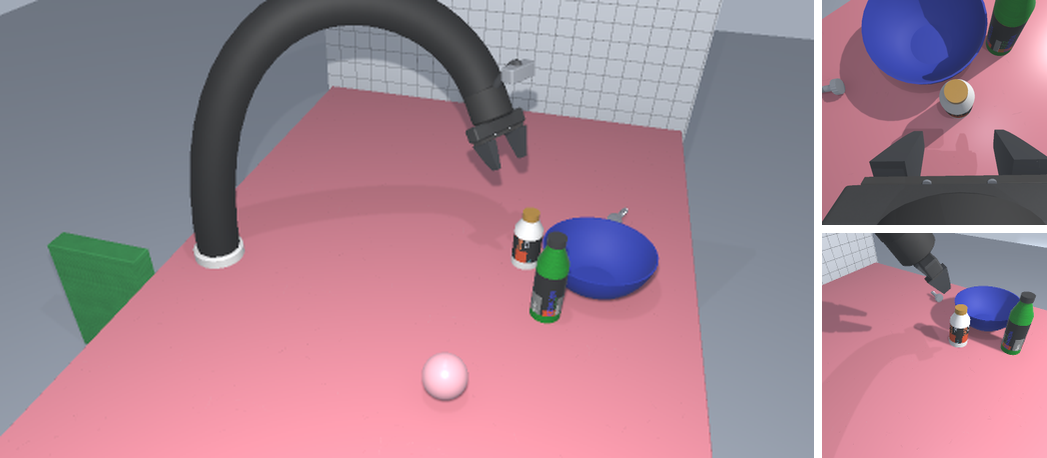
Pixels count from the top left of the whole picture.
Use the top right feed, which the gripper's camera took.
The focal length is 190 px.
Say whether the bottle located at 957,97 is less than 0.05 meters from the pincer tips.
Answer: nope
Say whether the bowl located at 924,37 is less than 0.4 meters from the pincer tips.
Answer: yep
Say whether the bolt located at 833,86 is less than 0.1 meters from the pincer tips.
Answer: nope
